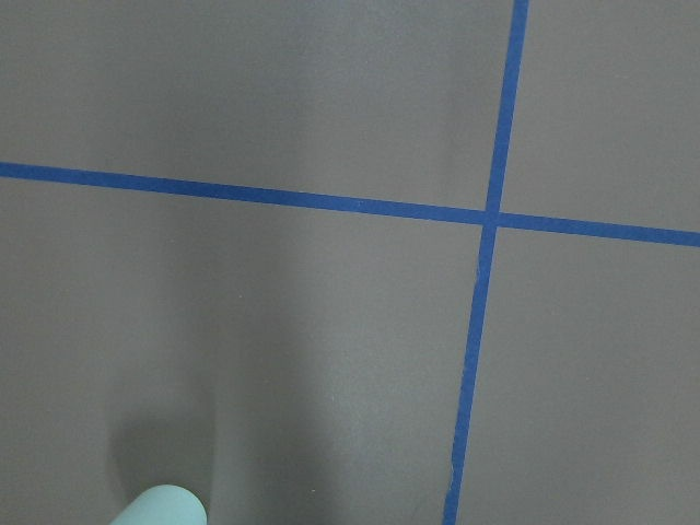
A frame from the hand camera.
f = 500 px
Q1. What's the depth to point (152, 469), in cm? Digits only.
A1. 37.6

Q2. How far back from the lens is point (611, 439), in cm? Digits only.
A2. 37.5

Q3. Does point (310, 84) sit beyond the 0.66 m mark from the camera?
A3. no

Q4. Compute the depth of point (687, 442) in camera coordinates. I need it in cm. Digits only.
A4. 37.6

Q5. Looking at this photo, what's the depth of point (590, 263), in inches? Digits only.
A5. 14.1

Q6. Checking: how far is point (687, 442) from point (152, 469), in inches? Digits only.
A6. 15.8

